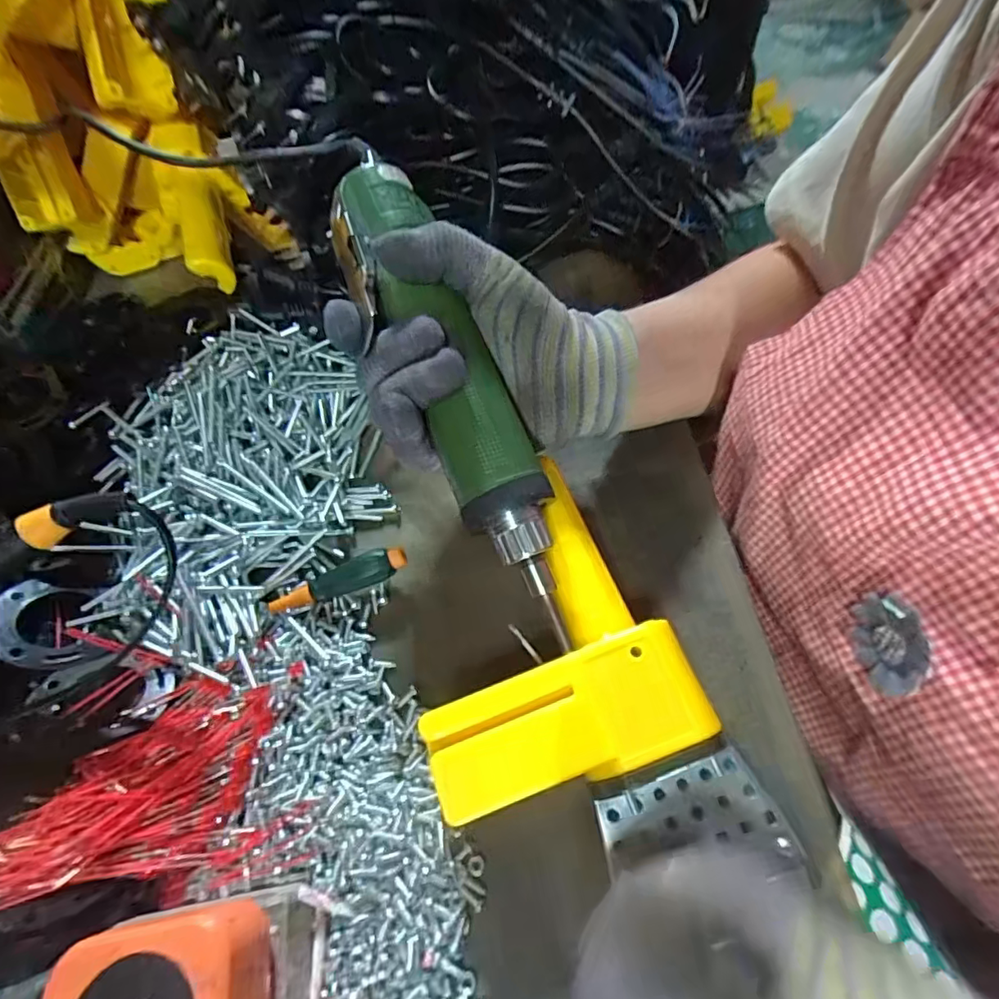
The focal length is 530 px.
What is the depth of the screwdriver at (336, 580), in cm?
28.4
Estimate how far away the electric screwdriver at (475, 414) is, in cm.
24.0
